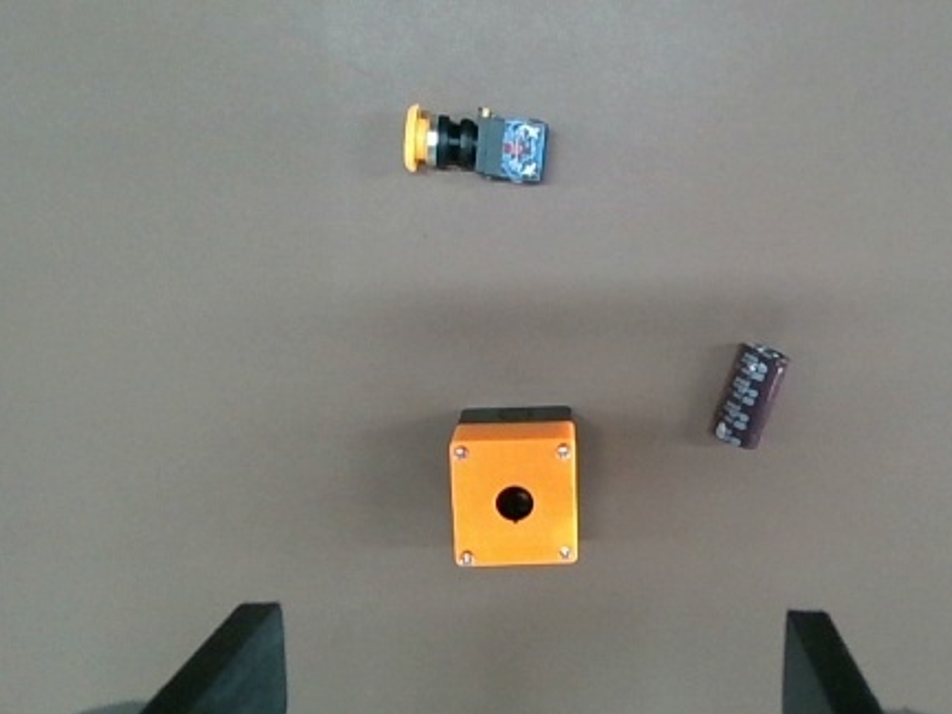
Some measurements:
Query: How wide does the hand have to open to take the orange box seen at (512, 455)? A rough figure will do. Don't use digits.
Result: Seven centimetres.
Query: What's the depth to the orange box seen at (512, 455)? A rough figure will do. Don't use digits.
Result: Forty-nine centimetres.
